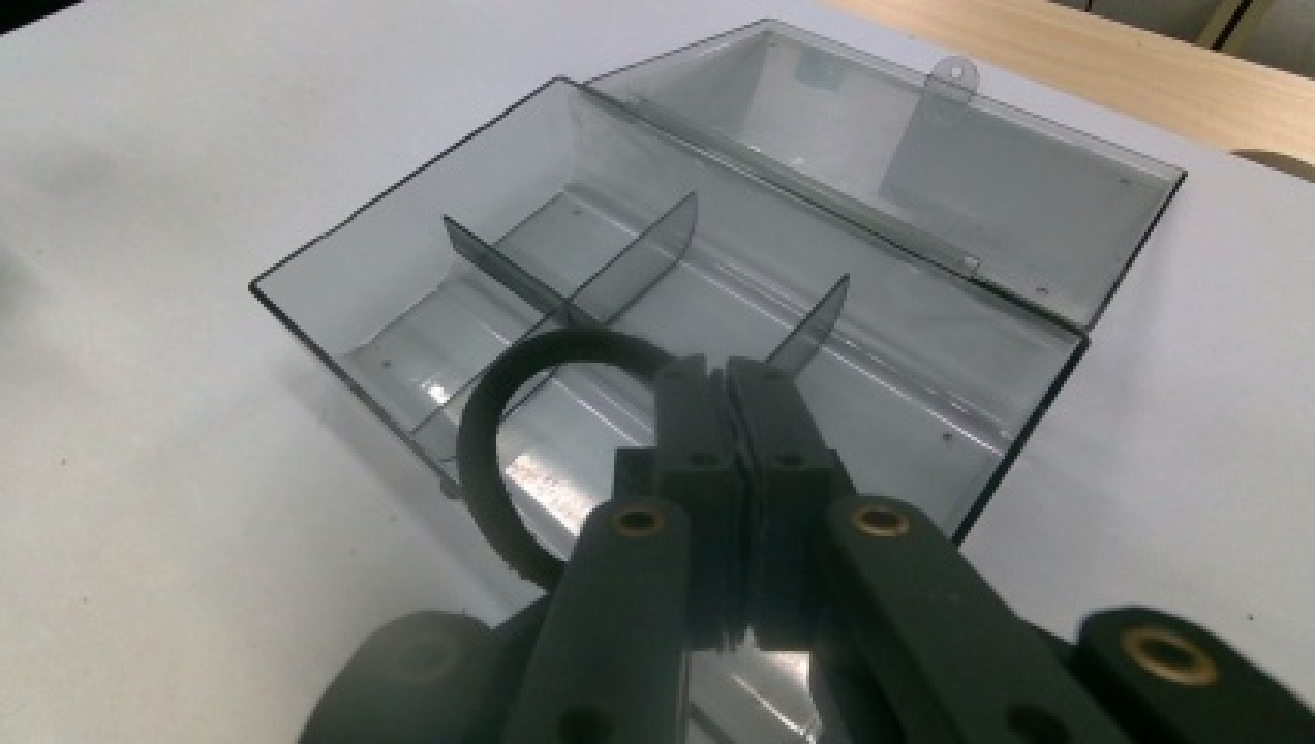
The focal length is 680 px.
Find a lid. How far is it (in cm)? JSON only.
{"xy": [997, 193], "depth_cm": 23.9}
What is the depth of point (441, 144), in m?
0.28
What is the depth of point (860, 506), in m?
0.07
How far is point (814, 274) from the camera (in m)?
0.21
